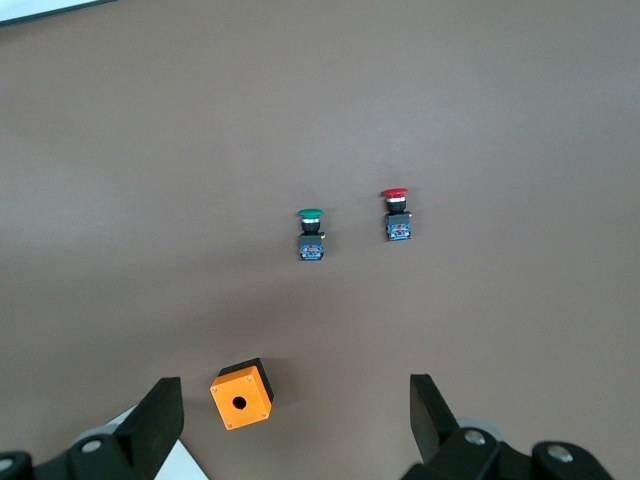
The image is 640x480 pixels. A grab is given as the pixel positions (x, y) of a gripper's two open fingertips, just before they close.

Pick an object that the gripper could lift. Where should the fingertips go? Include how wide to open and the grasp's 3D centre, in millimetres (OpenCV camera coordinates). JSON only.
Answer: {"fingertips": [[378, 214], [414, 212]], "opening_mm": 56, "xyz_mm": [118, -45, 614]}

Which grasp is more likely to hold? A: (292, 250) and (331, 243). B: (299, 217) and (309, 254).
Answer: A

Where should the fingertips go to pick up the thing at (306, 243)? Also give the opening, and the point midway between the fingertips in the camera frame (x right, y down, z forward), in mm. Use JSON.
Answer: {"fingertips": [[295, 234], [331, 234]], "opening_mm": 57, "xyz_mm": [-14, -12, 622]}

